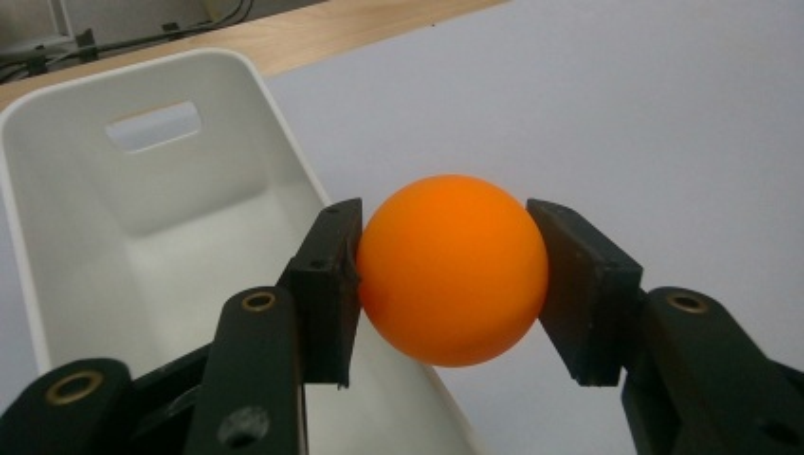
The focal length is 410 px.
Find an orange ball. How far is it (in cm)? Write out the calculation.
Pixel: (450, 251)
Edges: (359, 270), (547, 270)
Apparent size = 547 - 359 = 188 px
True size ≈ 4.1 cm
Depth = focal length · true size / apparent size = 410 · 4.1 / 188 = 8.9 cm
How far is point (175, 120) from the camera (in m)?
0.291
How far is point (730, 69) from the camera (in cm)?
37.1
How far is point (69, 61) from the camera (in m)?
1.394
